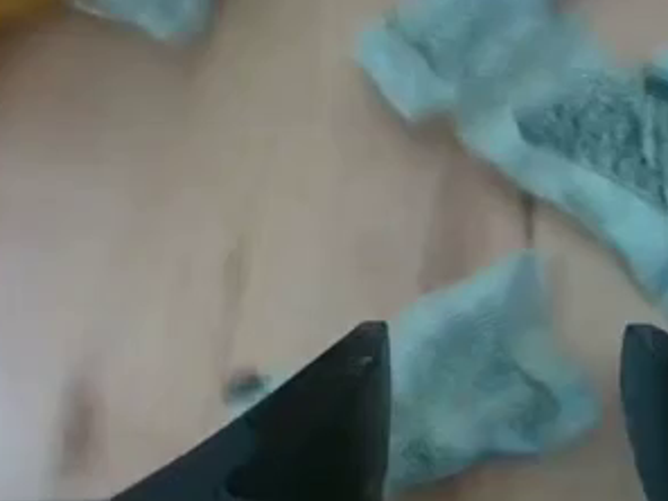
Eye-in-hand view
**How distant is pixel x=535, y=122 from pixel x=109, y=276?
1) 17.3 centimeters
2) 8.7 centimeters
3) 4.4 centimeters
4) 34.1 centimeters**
2) 8.7 centimeters

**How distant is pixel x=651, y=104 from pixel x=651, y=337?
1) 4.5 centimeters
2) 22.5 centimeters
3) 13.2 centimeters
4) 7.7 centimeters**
1) 4.5 centimeters

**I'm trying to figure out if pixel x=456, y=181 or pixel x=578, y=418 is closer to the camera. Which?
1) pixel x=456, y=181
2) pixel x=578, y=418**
2) pixel x=578, y=418

